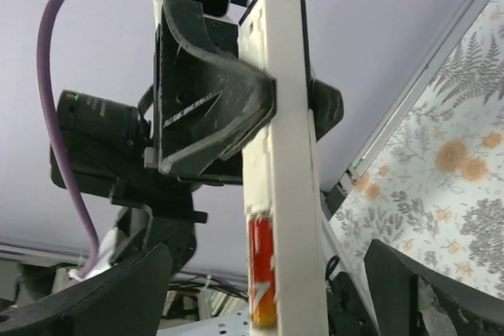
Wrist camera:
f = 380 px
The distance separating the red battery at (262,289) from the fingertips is 0.6 in.
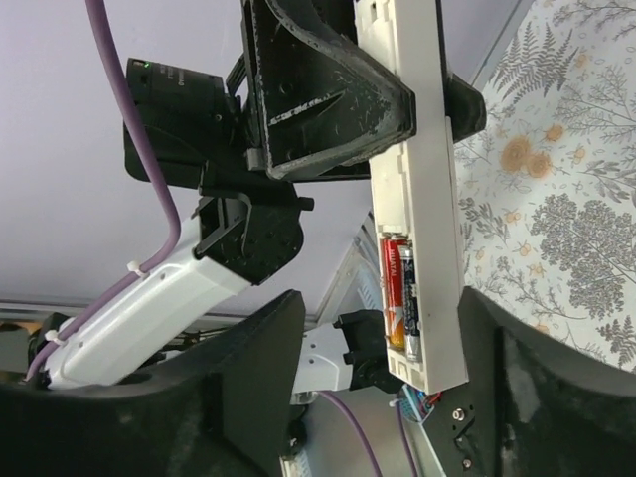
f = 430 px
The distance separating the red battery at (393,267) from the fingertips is 0.7 in.
